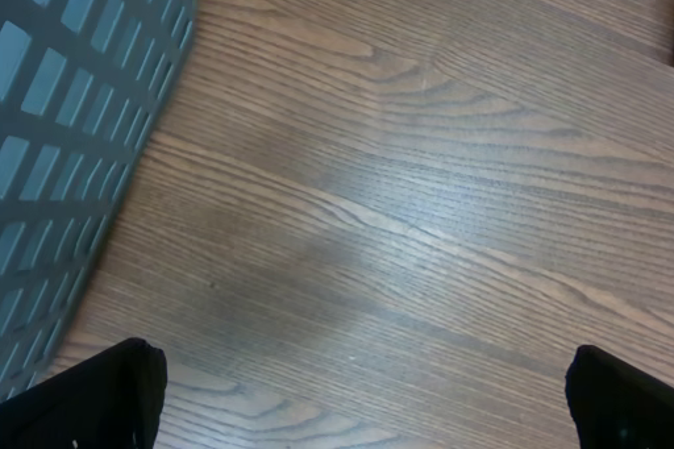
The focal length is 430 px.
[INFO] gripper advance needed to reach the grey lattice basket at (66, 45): 11.0 cm.
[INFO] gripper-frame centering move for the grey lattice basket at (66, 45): 11.7 cm to the left, 5.8 cm up.
